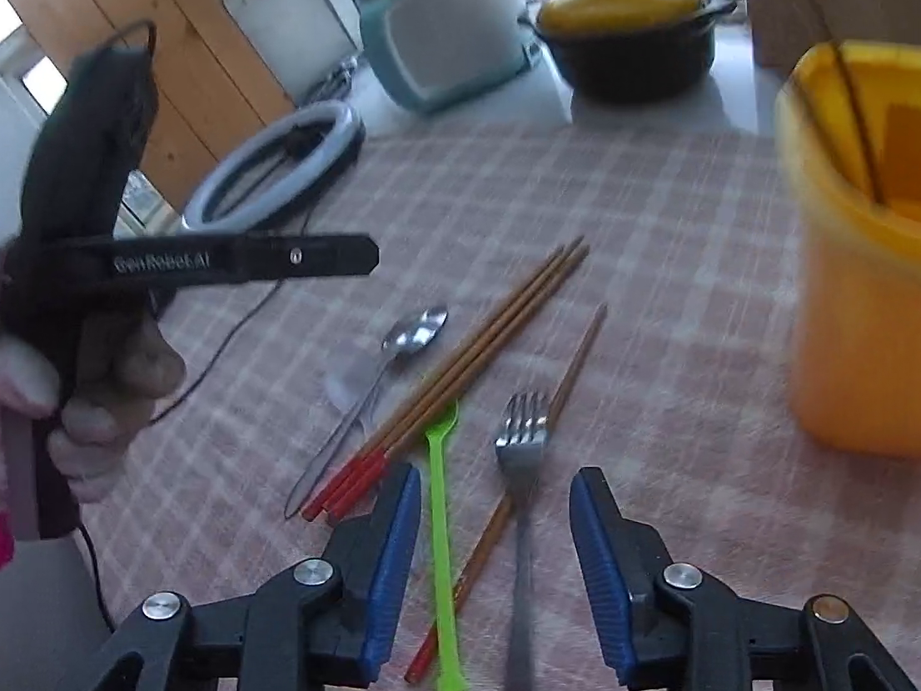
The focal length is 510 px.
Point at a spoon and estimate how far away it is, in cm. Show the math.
Position in the image: (410, 336)
Opposite edges: (294, 484), (432, 306)
Apparent span = √((432 - 294)² + (484 - 306)²) = 225 px
Real span ≈ 14.5 cm
Depth = focal length × real span / apparent span = 510 × 14.5 / 225 = 32.9 cm
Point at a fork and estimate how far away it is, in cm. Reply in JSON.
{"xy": [521, 438], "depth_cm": 25.5}
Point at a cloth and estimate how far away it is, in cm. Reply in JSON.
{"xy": [794, 528], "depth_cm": 18.1}
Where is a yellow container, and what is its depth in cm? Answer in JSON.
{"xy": [896, 373], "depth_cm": 12.9}
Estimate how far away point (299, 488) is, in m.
0.289
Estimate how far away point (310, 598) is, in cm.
6.9
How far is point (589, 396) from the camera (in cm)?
25.8
